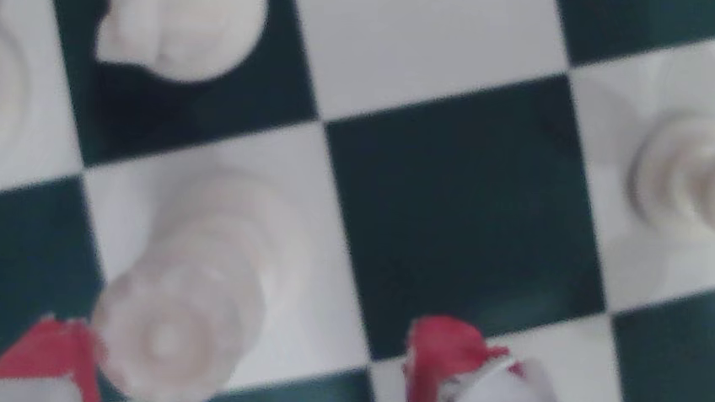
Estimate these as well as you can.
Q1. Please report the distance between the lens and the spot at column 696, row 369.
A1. 15 cm

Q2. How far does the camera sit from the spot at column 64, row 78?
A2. 15 cm

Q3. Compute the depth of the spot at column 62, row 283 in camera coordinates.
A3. 15 cm

